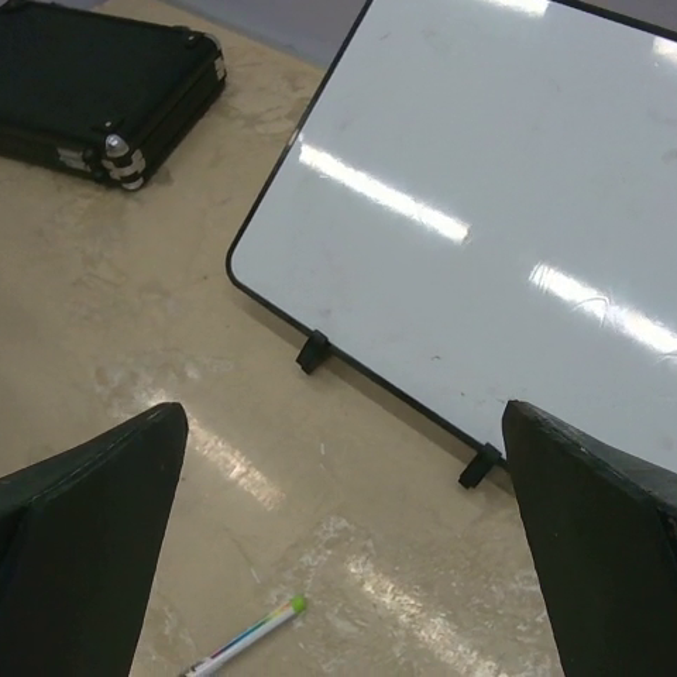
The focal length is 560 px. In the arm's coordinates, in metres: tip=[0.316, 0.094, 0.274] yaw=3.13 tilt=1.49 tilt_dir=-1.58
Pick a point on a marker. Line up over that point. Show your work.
Marker: pixel (285, 612)
Going straight down, the gripper lands at: (366, 599)
Gap right in the image: about -0.052 m
Gap up in the image: about -0.009 m
Image right, in the arm's axes = (cos(yaw), sin(yaw)) = (cos(3.13), sin(3.13)) = (-1.000, 0.012)
Image up, in the arm's axes = (-sin(yaw), cos(yaw)) = (-0.012, -1.000)
Move = gap right * image right + gap up * image up = -0.052 * (-1.000, 0.012) + (-0.009) * (-0.012, -1.000) = (0.052, 0.008) m
New position = tip + move = (0.316, 0.094) + (0.052, 0.008) = (0.368, 0.102) m
Length of the move = sqrt(0.052^2 + 0.008^2) = 0.053 m
Lined up before the move (within 0.02 m)? 0.053 >= 0.02, so no
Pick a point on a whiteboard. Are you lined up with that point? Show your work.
Whiteboard: pixel (523, 200)
Going straight down, the gripper lands at: (366, 599)
Gap right in the image: about 0.115 m
Gap up in the image: about 0.230 m
Image right, in the arm's axes = (cos(yaw), sin(yaw)) = (cos(3.13), sin(3.13)) = (-1.000, 0.012)
Image up, in the arm's axes = (-sin(yaw), cos(yaw)) = (-0.012, -1.000)
Move = gap right * image right + gap up * image up = 0.115 * (-1.000, 0.012) + 0.230 * (-0.012, -1.000) = (-0.118, -0.229) m
New position = tip + move = (0.316, 0.094) + (-0.118, -0.229) = (0.198, -0.135) m
Length of the move = sqrt((-0.118)^2 + (-0.229)^2) = 0.258 m
Lined up (within 0.02 m)? 0.258 >= 0.02, so no
